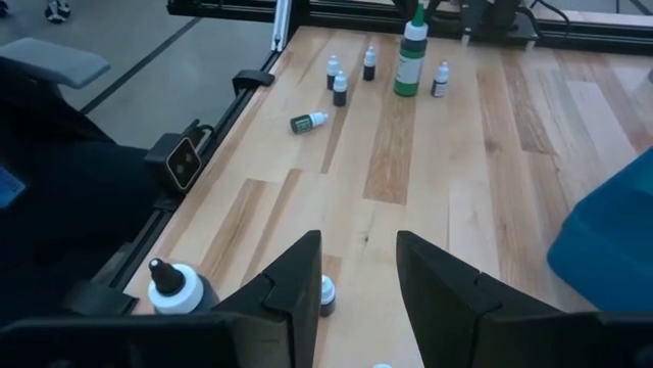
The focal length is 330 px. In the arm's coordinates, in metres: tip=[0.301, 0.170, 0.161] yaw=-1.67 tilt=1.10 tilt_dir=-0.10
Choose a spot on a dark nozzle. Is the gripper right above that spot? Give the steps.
Dark nozzle: at (168, 279)
Spot straight below the gripper: below the picture
Gap right in the picture ≈ -0.096 m
Gap up in the picture ≈ 0.024 m
Picture right, in the arm's axes = (cos(yaw), sin(yaw)) = (cos(-1.67), sin(-1.67)) = (-0.099, -0.995)
Picture up, in the arm's axes = (-sin(yaw), cos(yaw)) = (0.995, -0.099)
Move = gap right · picture right + gap up · picture up = -0.096 · (-0.099, -0.995) + 0.024 · (0.995, -0.099) = (0.033, 0.093) m
Goal = tip + move = (0.301, 0.170) + (0.033, 0.093) = (0.334, 0.263) m
Distance to move = √(0.033² + 0.093²) = 0.099 m
Lined up (within 0.02 m)? 0.099 ≥ 0.02, so no
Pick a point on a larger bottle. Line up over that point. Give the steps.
Larger bottle: at (413, 41)
Spot straight below the gripper: below the picture
Gap right in the picture ≈ 0.100 m
Gap up in the picture ≈ 0.360 m
Picture right, in the arm's axes = (cos(yaw), sin(yaw)) = (cos(-1.67), sin(-1.67)) = (-0.099, -0.995)
Picture up, in the arm's axes = (-sin(yaw), cos(yaw)) = (0.995, -0.099)
Move = gap right · picture right + gap up · picture up = 0.100 · (-0.099, -0.995) + 0.360 · (0.995, -0.099) = (0.348, -0.135) m
Goal = tip + move = (0.301, 0.170) + (0.348, -0.135) = (0.649, 0.035) m
Distance to move = √(0.348² + (-0.135)²) = 0.373 m
Lined up before the move (within 0.02 m)? 0.373 ≥ 0.02, so no
